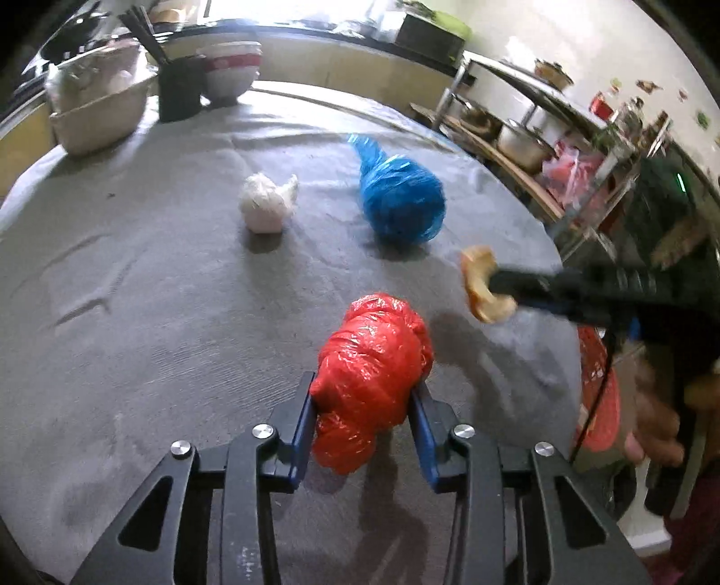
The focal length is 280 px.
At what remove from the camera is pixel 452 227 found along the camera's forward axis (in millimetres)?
277

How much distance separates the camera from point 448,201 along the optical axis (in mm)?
311

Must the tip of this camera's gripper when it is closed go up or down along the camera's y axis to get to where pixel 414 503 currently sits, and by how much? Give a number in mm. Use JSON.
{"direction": "down", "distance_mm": 72}

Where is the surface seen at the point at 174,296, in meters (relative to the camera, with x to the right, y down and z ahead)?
(-0.116, -0.008, 0.146)

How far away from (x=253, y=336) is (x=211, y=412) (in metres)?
0.050

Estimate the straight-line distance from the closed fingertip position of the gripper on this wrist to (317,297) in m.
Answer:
0.069

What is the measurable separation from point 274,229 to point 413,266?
113 millimetres

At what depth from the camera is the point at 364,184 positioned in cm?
20.3

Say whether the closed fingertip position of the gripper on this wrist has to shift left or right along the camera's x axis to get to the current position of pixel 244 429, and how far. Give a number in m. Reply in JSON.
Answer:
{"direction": "left", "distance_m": 0.058}

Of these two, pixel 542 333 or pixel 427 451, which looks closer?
pixel 427 451

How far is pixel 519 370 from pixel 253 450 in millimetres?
208

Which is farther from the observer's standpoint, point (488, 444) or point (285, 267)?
point (285, 267)

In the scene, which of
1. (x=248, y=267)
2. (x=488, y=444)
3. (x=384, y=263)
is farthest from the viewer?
(x=384, y=263)

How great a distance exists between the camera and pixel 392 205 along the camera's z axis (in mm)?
191

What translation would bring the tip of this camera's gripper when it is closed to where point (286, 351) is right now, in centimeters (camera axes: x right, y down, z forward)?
(-4.1, -1.1, 2.1)

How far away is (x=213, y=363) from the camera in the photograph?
134 millimetres

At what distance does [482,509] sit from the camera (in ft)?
0.151

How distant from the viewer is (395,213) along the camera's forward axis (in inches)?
7.71

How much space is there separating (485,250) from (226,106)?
451 mm

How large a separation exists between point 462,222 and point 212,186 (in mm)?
266

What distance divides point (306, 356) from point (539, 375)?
19.5cm

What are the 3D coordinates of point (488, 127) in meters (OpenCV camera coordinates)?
(0.452, -0.638, 0.742)

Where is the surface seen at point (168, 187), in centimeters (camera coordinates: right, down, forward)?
(-17.7, -11.3, 19.3)

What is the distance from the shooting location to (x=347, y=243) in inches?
8.40

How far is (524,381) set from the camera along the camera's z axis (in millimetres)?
192

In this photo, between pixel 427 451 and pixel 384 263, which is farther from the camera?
pixel 384 263

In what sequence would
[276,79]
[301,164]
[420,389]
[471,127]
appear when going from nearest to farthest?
[420,389], [301,164], [471,127], [276,79]
